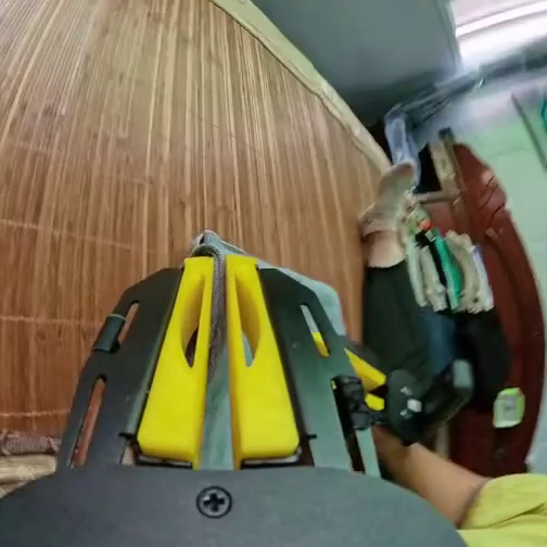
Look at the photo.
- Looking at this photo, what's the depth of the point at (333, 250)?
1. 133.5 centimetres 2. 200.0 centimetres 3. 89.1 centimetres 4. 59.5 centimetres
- 4. 59.5 centimetres
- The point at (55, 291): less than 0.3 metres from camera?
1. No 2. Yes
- 2. Yes
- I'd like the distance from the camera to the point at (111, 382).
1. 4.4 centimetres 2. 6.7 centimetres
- 2. 6.7 centimetres
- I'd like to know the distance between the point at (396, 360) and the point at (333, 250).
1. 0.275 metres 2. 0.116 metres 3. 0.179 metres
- 1. 0.275 metres
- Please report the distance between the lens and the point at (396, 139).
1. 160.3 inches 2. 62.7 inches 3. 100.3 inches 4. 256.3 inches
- 2. 62.7 inches
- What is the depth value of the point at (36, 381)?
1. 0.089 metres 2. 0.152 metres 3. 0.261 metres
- 2. 0.152 metres
